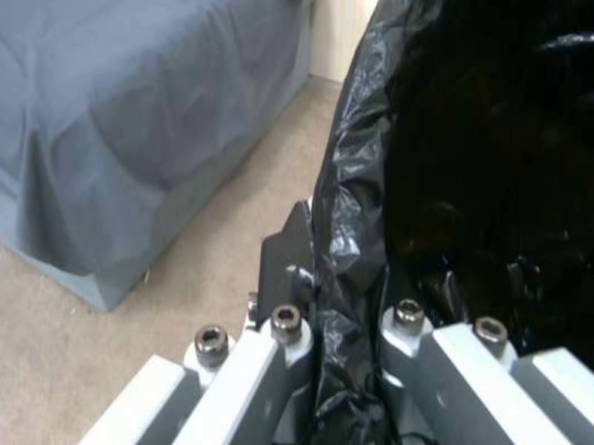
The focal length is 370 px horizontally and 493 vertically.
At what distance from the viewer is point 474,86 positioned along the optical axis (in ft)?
0.558

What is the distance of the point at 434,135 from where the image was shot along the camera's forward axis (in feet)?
0.576

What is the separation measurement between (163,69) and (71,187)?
17.4 cm

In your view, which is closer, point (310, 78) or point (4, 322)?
point (4, 322)

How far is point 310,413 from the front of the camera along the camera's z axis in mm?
98

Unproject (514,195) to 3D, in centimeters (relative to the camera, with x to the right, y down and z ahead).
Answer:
(11.3, -1.0, 19.9)

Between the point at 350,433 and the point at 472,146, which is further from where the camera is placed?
the point at 472,146

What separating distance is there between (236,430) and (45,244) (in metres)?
0.465

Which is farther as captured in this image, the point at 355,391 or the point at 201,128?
the point at 201,128

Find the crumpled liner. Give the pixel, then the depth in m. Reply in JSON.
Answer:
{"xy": [341, 312], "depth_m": 0.101}

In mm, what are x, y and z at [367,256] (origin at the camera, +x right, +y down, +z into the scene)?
(20, 7, 105)

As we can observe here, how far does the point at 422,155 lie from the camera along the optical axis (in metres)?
0.180

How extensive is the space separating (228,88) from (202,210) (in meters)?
0.203

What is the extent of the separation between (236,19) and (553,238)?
22.37 inches

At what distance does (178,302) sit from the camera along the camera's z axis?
1.988 feet

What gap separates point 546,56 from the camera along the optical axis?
0.168 meters

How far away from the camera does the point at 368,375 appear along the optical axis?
0.315ft

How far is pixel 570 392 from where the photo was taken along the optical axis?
0.077 meters
